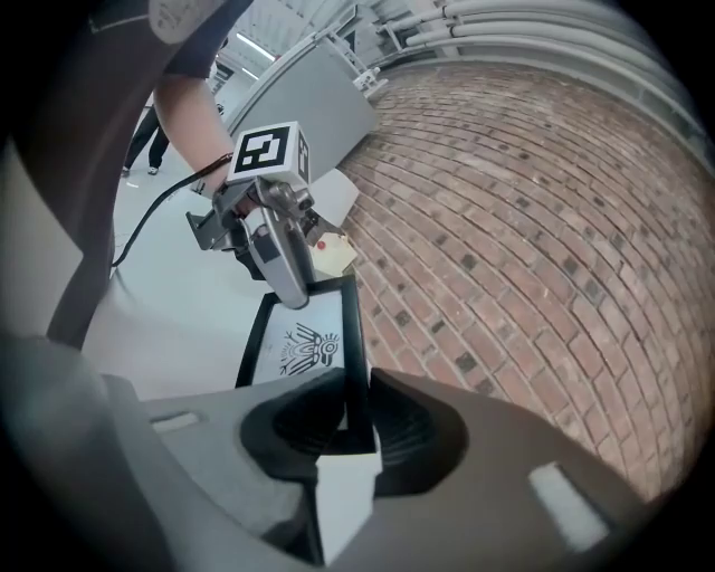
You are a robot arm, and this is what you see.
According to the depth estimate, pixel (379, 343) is 49.7 cm from the camera.
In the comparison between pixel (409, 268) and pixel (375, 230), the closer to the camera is pixel (409, 268).
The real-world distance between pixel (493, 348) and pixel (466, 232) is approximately 30.5 cm.
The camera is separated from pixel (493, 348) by 31.8 cm.
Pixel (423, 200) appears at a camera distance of 50.9 cm.
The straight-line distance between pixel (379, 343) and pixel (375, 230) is 39.5 cm.
